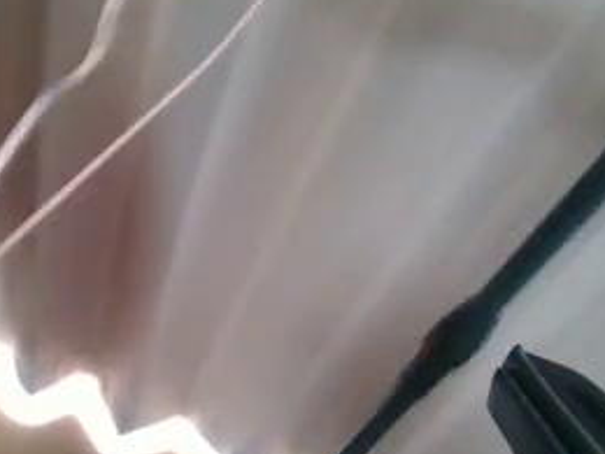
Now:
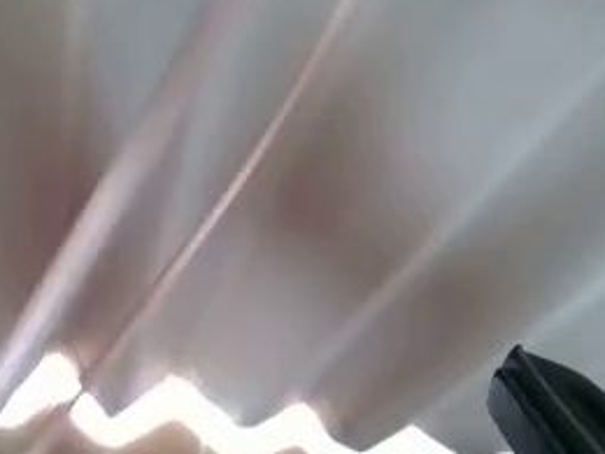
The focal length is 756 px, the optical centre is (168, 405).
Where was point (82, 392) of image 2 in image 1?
[103, 408]
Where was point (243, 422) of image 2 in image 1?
out of view
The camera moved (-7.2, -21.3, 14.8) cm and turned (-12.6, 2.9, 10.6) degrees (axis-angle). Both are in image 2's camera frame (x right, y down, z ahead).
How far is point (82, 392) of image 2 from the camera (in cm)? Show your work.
In image 1: (103, 408)
Lens distortion: small
Corrected for the turn = (103, 408) rotated by (12.6, -2.9, -10.6) degrees = (49, 256)
Parallax in y = 256 - 392 = -136 px
Pixels from centre = 256 - 405 = -149 px
Depth = (focal length × move down - pixels from centre × move ahead) / parallax = (756 × (-21.3) - (-149) × 14.8) / (-136) = (-16102.8 - (-2205.2)) / (-136) = -13897.6 / (-136) = 102.2 cm
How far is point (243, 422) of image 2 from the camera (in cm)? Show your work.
In image 1: out of view, so can't triangulate
Depth by eye ≈ 108.5 cm
